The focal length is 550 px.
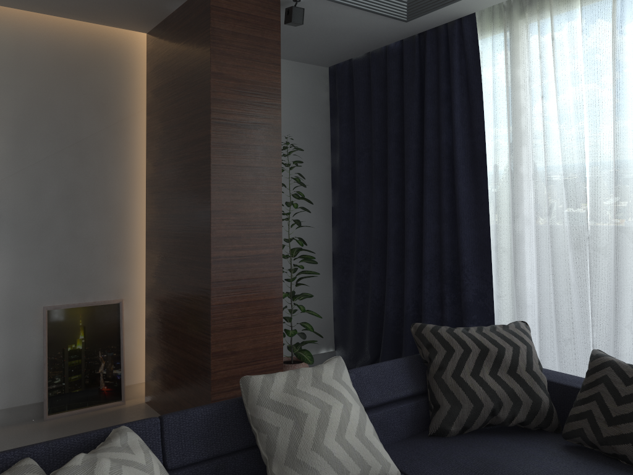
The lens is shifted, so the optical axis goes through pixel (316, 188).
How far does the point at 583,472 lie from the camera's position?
194cm

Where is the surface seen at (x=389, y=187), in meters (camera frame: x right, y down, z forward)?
(0.55, -0.01, 4.10)

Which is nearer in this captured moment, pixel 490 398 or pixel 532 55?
pixel 490 398

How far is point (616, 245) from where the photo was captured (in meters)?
2.82

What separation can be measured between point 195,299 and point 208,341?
262 mm

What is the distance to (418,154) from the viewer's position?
394cm

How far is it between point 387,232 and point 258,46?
1729 mm

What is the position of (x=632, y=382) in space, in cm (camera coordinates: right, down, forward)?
(123, 75, 212)

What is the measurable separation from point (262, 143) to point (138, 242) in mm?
1351

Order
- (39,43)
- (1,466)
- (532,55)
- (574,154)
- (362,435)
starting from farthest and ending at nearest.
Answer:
(39,43), (532,55), (574,154), (362,435), (1,466)

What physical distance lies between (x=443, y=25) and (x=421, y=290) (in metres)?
1.87

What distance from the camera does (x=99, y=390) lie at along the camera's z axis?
3.61m

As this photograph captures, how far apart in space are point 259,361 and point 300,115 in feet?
7.21

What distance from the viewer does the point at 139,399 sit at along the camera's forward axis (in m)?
3.78

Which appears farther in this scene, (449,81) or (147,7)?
(449,81)

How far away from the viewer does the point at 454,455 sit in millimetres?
2117

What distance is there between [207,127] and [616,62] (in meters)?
2.19

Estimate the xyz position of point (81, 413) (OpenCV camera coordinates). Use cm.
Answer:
(-152, 145, 352)

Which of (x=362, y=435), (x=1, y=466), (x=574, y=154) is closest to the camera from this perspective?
(x=1, y=466)

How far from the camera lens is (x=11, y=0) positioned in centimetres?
324

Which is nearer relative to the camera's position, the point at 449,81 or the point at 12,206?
the point at 12,206

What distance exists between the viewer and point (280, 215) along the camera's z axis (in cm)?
320

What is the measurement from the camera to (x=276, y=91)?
322 centimetres
